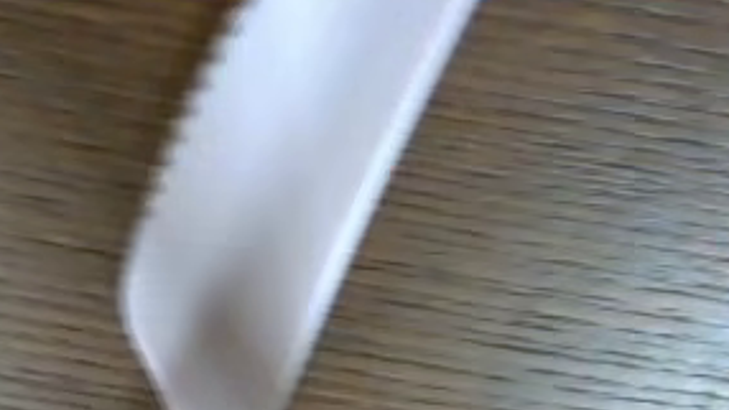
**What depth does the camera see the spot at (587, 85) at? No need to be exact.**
Approximately 89 millimeters.

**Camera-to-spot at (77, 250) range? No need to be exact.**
Its depth is about 92 millimeters.

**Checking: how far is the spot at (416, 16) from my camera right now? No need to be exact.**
I'd say 84 millimeters.

